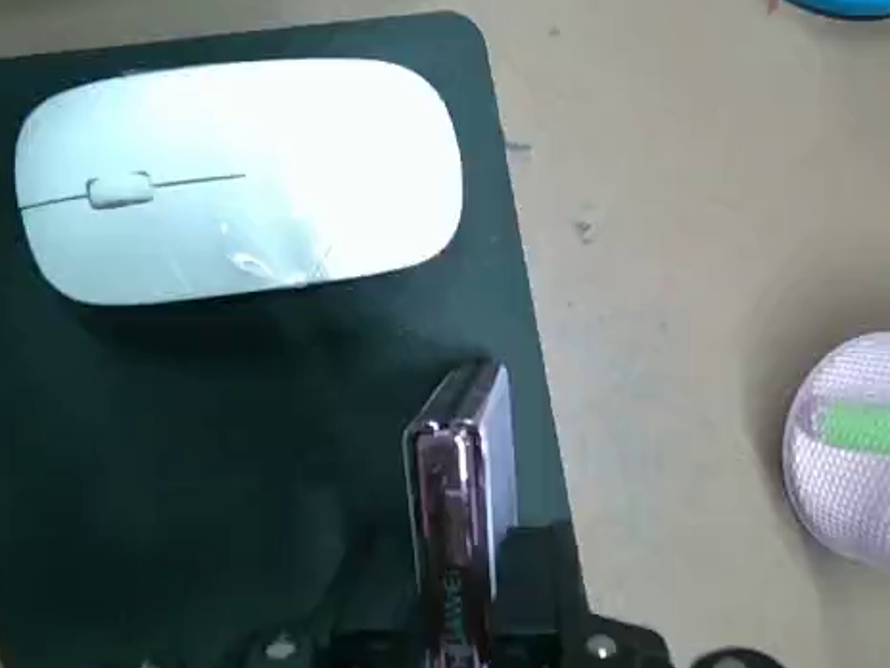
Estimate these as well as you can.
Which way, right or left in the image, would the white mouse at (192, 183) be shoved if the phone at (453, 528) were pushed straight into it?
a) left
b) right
a)
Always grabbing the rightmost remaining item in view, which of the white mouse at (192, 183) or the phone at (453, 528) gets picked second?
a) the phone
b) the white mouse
b)
